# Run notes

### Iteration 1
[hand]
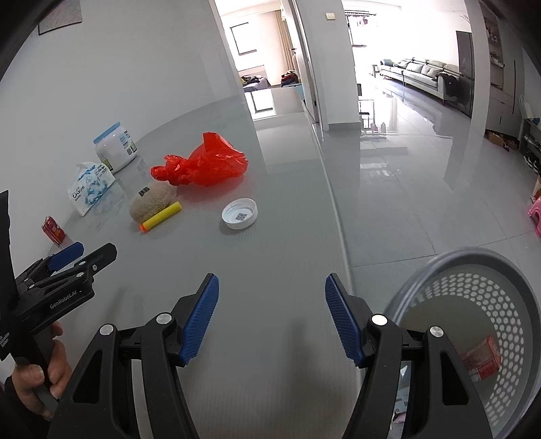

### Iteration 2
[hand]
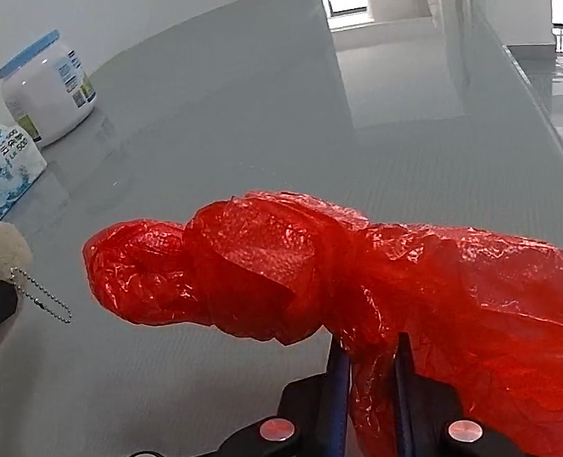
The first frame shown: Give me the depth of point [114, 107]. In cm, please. Around 72.0 cm
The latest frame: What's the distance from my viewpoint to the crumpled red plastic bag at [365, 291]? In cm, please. Around 11.5 cm
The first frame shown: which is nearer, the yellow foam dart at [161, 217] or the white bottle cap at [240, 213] The white bottle cap
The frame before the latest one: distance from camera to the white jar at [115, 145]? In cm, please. Around 51.8 cm
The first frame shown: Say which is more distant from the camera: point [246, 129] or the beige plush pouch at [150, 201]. Point [246, 129]
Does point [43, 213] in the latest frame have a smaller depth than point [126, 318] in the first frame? No
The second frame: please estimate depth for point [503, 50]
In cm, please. Around 37.2 cm
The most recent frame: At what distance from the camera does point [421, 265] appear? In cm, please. Around 11.2 cm
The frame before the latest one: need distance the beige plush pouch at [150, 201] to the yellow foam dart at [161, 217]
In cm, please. Around 2.8 cm
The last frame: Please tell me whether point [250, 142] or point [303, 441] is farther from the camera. Point [250, 142]
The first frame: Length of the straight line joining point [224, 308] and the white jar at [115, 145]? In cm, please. Around 70.1 cm
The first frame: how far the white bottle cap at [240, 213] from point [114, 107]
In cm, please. Around 113.5 cm
